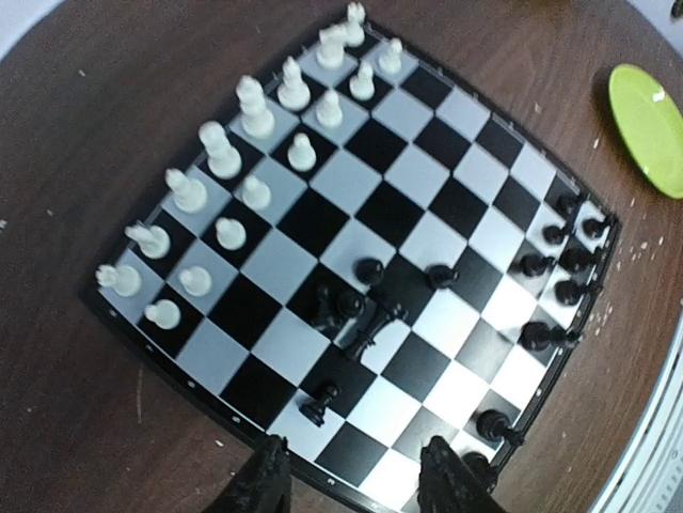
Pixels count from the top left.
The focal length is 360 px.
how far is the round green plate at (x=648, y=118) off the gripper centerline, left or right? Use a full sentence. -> The lateral move that lines the hand up with the round green plate is 32.0 centimeters to the right.
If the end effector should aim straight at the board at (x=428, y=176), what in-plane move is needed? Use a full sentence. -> The horizontal and vertical correction to target the board is 4.5 centimeters to the right and 4.9 centimeters up.
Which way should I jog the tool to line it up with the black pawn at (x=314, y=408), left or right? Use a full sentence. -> The black pawn at (x=314, y=408) lies to the gripper's left.
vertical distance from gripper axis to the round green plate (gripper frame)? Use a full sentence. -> The gripper's vertical error to the round green plate, expressed in its own frame, is 12.0 centimeters up.
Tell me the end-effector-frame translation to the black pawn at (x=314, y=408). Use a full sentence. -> The hand-frame displacement from the fingertips to the black pawn at (x=314, y=408) is 2.1 centimeters to the left, 5.4 centimeters down and 6.8 centimeters forward.
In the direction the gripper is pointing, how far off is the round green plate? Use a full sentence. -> The approach-axis offset between the TCP and the round green plate is 26.0 centimeters.
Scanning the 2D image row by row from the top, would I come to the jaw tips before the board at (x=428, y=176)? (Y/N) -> N.
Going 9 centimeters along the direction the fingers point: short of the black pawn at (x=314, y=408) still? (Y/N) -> N
